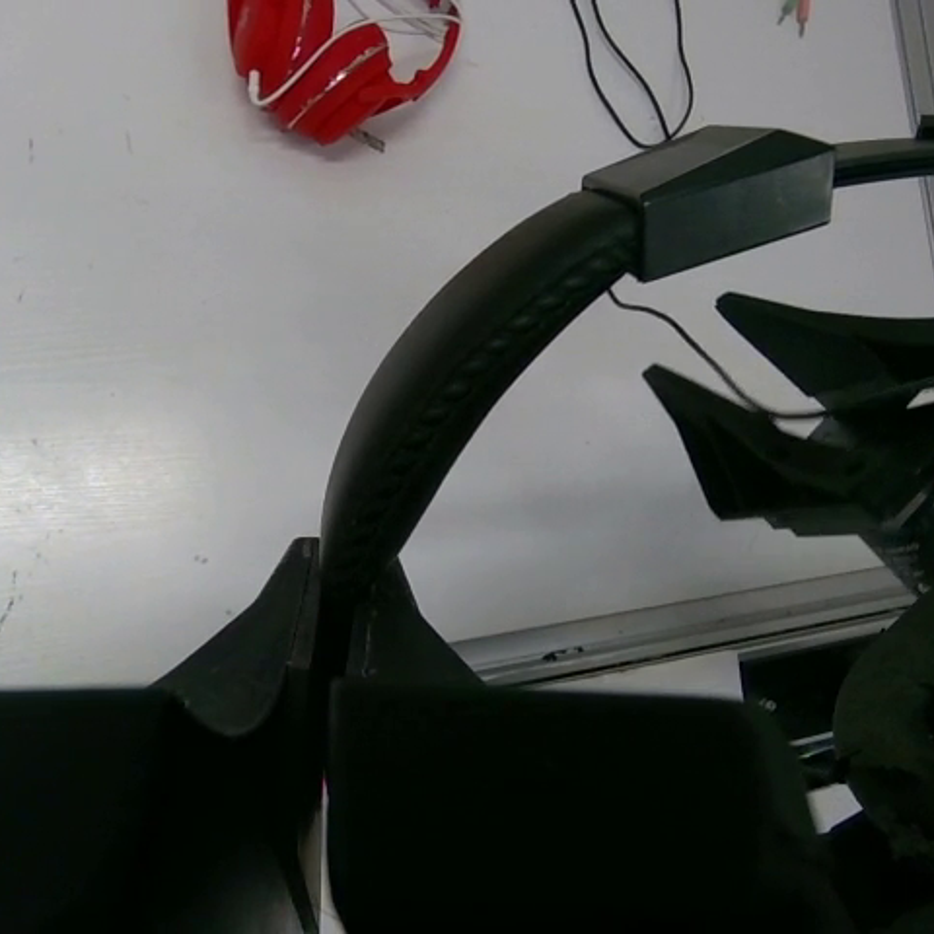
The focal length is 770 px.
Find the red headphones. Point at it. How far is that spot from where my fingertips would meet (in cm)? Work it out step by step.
Where the fingertips would meet: pixel (348, 559), depth ≈ 14.9 cm
Red headphones: pixel (322, 78), depth ≈ 50.0 cm
Forward = object depth − fingertip depth = 50.0 − 14.9 = 35.1 cm
Right of the fingertips ≈ -3.2 cm
Down from the fingertips ≈ -27.6 cm
Distance = √(forward² + right² + down²) = √(35.1² + (-3.2)² + (-27.6)²) = 44.8 cm
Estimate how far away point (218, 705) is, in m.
0.072
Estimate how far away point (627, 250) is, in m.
0.098
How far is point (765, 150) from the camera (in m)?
0.099
